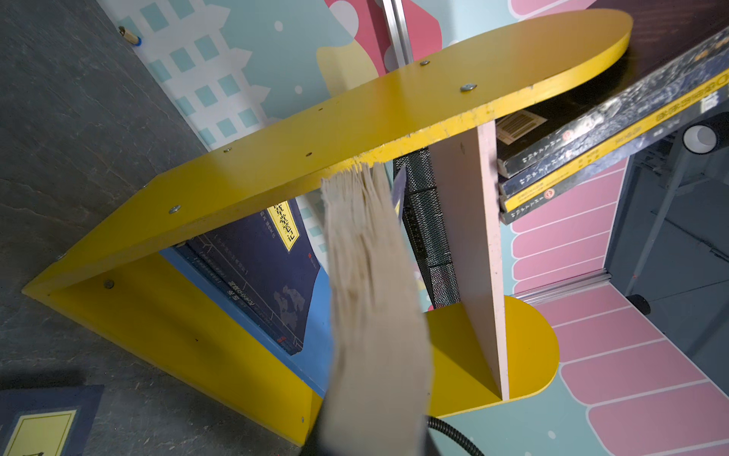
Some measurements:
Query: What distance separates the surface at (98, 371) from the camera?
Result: 251 millimetres
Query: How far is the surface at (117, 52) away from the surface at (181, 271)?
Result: 382 millimetres
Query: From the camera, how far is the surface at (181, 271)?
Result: 219 millimetres
